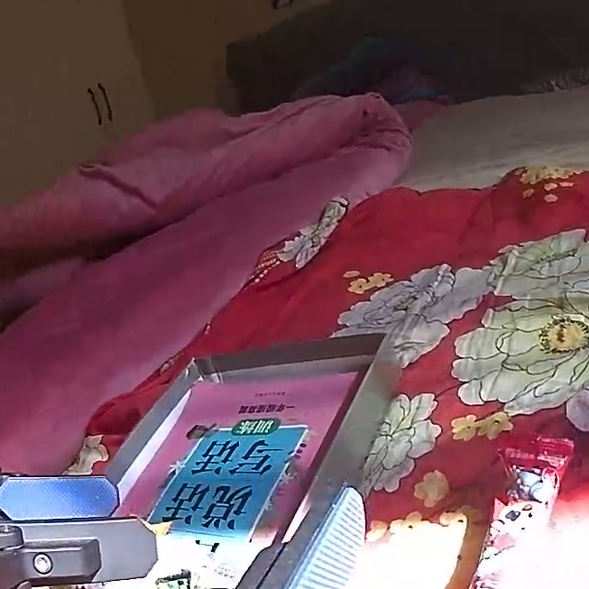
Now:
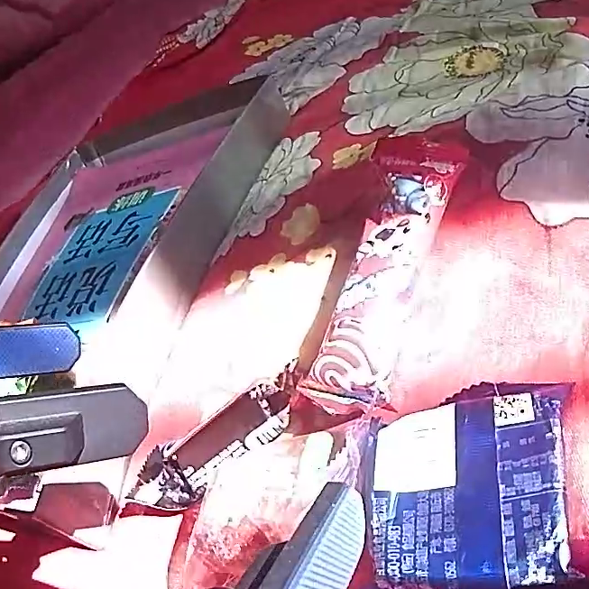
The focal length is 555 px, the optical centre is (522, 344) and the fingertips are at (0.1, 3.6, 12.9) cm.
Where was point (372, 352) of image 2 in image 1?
out of view
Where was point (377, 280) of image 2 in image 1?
[509, 553]
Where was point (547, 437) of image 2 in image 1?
out of view
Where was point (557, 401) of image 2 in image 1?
out of view
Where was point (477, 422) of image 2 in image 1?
out of view
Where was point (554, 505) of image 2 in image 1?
out of view
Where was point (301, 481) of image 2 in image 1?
out of view
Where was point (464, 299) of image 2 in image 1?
[573, 564]
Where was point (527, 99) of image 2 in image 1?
out of view
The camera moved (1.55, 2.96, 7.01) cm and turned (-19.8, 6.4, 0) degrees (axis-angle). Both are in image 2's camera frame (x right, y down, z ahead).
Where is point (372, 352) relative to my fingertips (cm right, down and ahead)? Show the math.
Match in image 1: out of view, so can't triangulate
Depth ~ 17.4 cm
Right of the camera = (x - centre x) * depth / focal length = (372 - 522) * 17.4 / 555 = -4.7 cm
Down from the camera = (y - centre y) * depth / focal length = (352 - 344) * 17.4 / 555 = 0.3 cm
Offset = (right, down, depth) - fingertips = (-4.7, 0.3, 17.4) - (0.1, 3.6, 12.9) = (-4.8, -3.3, 4.5) cm
If I closed now, would that point be between the fingertips? no
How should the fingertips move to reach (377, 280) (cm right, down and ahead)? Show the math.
Match in image 1: (509, 553)
Lens distortion: too large to triangulate
Depth ~ 17.9 cm
Right of the camera = (x - centre x) * depth / focal length = (377 - 522) * 17.9 / 555 = -4.7 cm
Down from the camera = (y - centre y) * depth / focal length = (280 - 344) * 17.9 / 555 = -2.1 cm
Offset = (right, down, depth) - fingertips = (-4.7, -2.1, 17.9) - (0.1, 3.6, 12.9) = (-4.8, -5.7, 5.0) cm
If I closed now, would that point be between the fingertips? no
